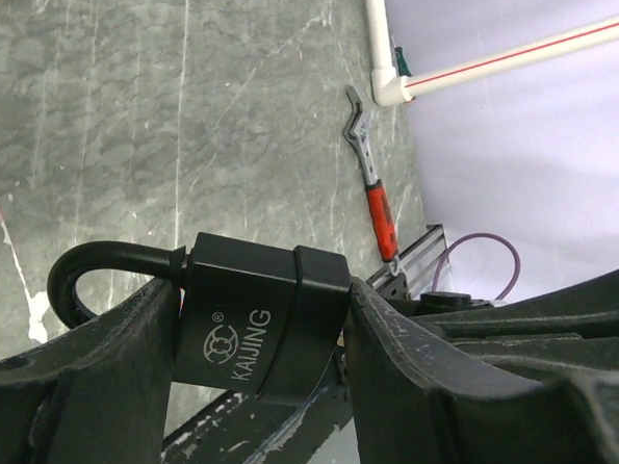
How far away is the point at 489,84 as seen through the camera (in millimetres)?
689

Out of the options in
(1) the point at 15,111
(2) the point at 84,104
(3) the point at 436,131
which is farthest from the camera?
(3) the point at 436,131

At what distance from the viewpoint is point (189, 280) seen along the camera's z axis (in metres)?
0.124

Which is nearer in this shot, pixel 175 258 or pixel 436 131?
pixel 175 258

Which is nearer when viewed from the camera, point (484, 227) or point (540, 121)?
point (540, 121)

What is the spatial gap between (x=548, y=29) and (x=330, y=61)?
323mm

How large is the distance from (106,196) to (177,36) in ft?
0.485

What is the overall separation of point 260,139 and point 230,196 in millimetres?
71

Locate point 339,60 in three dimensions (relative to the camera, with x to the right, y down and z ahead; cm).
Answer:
(3.7, -21.2, 55.7)

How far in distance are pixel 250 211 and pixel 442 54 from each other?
0.476 meters

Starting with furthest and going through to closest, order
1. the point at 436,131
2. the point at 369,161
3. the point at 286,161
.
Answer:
the point at 436,131 > the point at 369,161 > the point at 286,161

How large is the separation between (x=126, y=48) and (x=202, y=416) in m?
0.287

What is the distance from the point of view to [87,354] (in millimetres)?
80

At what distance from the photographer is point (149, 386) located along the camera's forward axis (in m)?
0.104

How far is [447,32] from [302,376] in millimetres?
694

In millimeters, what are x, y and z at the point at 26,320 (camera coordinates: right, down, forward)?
(-166, 52, 252)

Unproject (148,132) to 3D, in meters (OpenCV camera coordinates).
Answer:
(-0.120, -0.074, 0.328)

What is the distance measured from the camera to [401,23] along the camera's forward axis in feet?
2.402

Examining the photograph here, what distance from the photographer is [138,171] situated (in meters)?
0.320

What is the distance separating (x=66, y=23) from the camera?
281 millimetres

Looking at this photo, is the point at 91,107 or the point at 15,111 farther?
the point at 91,107

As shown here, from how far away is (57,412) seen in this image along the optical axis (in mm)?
61

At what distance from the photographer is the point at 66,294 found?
13.2 cm
